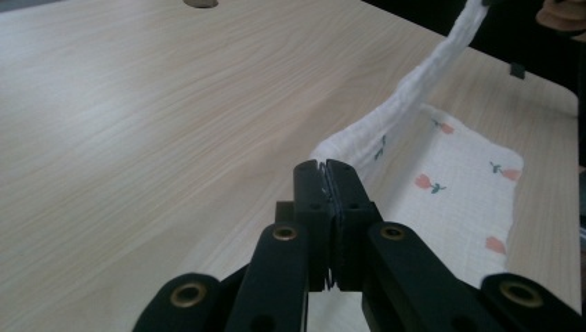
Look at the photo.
1. Camera-to-spot at [140, 222] range?
Around 0.201 metres
2. Determine whether the spot at [383, 173] is positioned farther from the camera than the spot at [507, 151]. Write 1 for yes and 0 for no.
0
3. how far apart the spot at [144, 305] and the spot at [507, 151]
Around 0.362 metres
4. I want to know how far the spot at [324, 53] is from the camera.
Around 0.393 metres
5. what depth is the spot at [144, 305] at
Around 0.171 metres
6. distance camera the spot at [301, 82]
Around 0.340 metres
